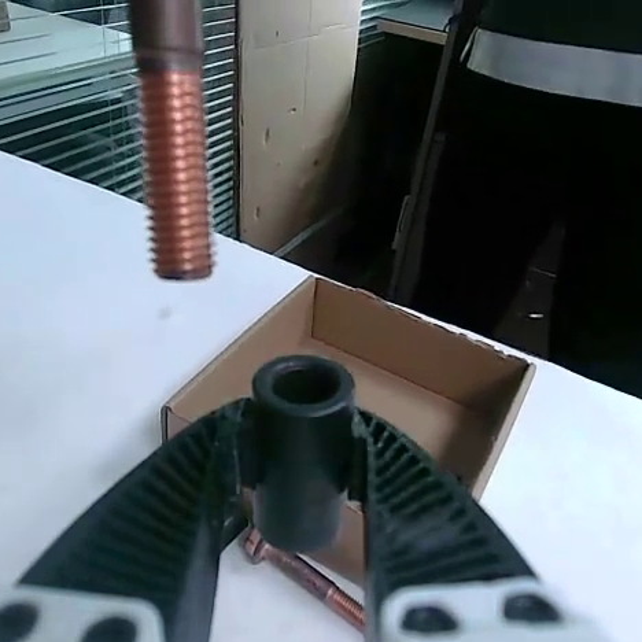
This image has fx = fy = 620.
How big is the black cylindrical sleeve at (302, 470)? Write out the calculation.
Actual size ≈ 4.4 cm
Edges: (300, 553), (305, 356)
Apparent size = √((305 − 300)² + (553 − 356)²) = 197 px
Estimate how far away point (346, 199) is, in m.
1.69
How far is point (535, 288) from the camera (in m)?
1.16
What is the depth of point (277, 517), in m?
0.13
